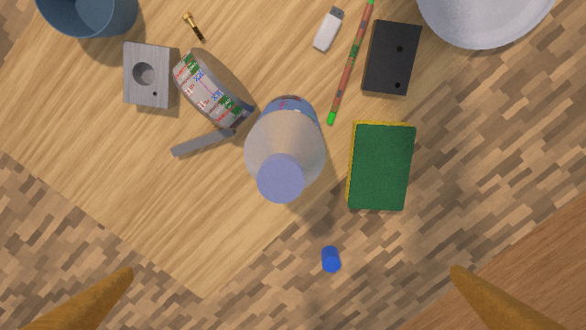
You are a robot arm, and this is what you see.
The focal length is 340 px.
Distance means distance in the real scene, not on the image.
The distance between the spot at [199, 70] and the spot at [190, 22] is 90 millimetres.
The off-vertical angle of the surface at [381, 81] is 90°.
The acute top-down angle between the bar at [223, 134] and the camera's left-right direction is 21°.
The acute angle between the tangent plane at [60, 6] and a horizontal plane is 85°.
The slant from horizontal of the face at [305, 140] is 63°.
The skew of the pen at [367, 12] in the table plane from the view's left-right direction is 73°.
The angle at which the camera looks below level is 72°.
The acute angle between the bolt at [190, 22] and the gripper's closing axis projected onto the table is 58°.
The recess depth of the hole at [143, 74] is 17 millimetres.
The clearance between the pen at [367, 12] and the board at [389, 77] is 6 millimetres.
